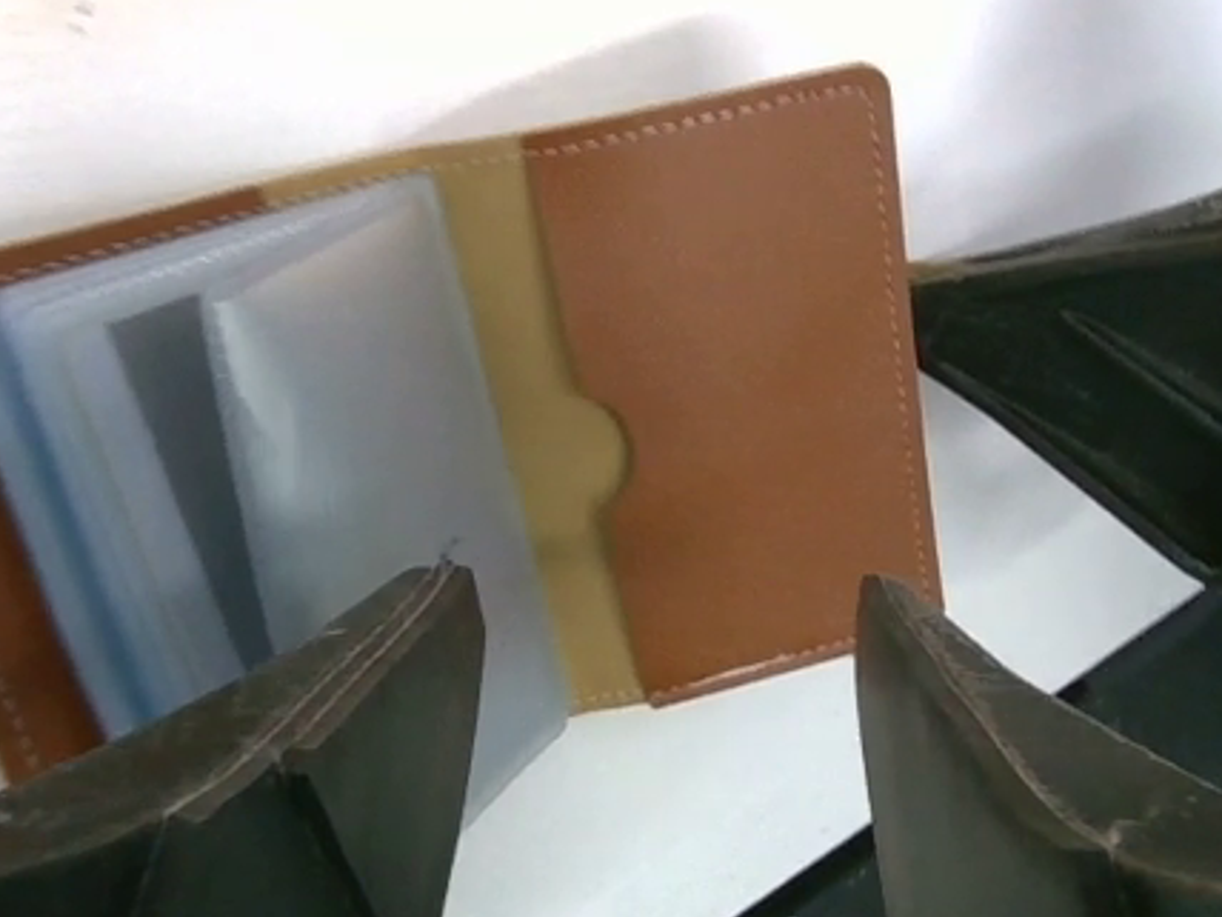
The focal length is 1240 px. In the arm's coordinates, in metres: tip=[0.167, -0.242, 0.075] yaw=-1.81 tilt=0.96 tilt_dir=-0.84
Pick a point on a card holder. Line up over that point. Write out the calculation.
Card holder: pixel (718, 389)
Where the gripper would land: (459, 526)
Error right in the picture ≈ 0.040 m
Error up in the picture ≈ 0.020 m
Picture right, in the arm's axes = (cos(yaw), sin(yaw)) = (cos(-1.81), sin(-1.81)) = (-0.237, -0.972)
Picture up, in the arm's axes = (-sin(yaw), cos(yaw)) = (0.972, -0.237)
Move = error right × picture right + error up × picture up = 0.040 × (-0.237, -0.972) + 0.020 × (0.972, -0.237) = (0.010, -0.044) m
Target = tip + move = (0.167, -0.242) + (0.010, -0.044) = (0.177, -0.286) m
Length of the move = √(0.010² + (-0.044)²) = 0.045 m
Lined up before moving (within 0.02 m)? 0.045 ≥ 0.02, so no
